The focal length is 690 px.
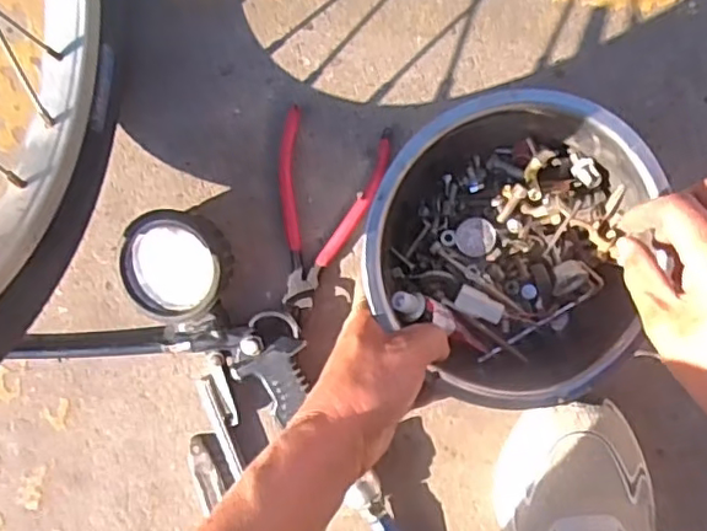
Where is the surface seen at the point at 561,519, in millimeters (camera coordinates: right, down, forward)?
(134, 164, 444)

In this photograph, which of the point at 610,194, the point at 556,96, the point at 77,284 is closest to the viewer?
the point at 556,96

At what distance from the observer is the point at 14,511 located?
493 mm

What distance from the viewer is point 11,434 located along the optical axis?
0.492 metres

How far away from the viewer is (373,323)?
1.302 ft

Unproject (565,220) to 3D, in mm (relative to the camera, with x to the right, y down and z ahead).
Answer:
(136, -29, 443)

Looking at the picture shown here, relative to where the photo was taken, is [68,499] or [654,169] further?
[68,499]

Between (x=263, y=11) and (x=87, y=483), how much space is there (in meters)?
0.356

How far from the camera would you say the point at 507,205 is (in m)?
0.433

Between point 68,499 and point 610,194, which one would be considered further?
point 68,499

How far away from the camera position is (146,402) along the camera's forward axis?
1.616ft

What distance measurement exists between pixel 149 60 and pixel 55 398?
0.247 m

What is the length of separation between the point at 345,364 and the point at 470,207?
146 millimetres

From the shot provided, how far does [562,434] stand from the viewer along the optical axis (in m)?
0.461

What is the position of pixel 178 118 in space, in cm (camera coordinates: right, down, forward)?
(-12.2, -10.3, 48.1)

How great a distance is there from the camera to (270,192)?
1.581 feet

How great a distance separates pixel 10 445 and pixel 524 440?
1.201 ft

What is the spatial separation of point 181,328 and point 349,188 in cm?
15.1

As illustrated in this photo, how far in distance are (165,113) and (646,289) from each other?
0.332m

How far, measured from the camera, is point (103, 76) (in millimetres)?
440

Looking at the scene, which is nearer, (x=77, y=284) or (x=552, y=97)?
(x=552, y=97)

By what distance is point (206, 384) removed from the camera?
48.2 cm

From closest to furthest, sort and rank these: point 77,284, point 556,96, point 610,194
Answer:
point 556,96
point 610,194
point 77,284
